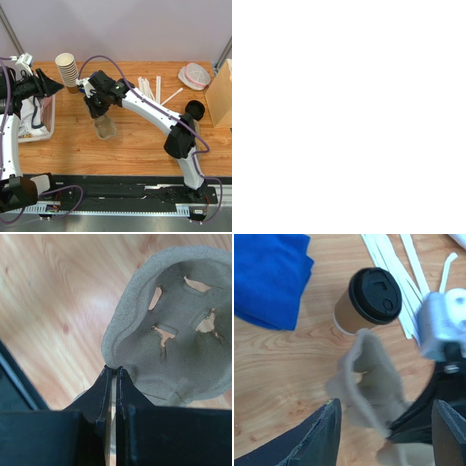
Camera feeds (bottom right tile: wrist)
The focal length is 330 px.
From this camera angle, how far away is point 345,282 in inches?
23.09

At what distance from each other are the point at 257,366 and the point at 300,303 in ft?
0.357

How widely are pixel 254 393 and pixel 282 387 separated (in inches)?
1.55

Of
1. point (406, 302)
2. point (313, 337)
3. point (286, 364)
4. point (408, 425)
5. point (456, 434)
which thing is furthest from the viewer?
point (406, 302)

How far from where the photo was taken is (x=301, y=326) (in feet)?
1.694

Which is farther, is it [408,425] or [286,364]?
[286,364]

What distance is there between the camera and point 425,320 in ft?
0.668

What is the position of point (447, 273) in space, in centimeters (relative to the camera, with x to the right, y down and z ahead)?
(22.5, -17.7, 73.6)

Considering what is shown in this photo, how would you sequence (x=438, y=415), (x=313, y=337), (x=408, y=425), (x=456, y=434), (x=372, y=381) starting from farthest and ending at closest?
(x=313, y=337)
(x=372, y=381)
(x=408, y=425)
(x=438, y=415)
(x=456, y=434)

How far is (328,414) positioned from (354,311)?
36.6 cm

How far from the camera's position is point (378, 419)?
33.4 cm

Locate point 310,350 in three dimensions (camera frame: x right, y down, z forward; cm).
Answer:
(-5.8, 0.2, 51.0)

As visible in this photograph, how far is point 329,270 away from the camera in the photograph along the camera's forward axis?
57.7 cm

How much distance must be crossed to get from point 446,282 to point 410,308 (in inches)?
6.04

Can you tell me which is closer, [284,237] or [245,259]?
[245,259]

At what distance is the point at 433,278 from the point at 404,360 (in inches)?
8.95

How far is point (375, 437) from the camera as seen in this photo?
513 mm

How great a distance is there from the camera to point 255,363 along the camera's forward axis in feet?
1.519

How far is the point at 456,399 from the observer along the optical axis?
0.232 metres

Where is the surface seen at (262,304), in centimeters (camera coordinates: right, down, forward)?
(-11.6, -6.1, 46.0)

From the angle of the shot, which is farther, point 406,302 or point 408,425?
point 406,302

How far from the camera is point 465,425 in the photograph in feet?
0.343

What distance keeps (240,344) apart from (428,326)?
329 mm
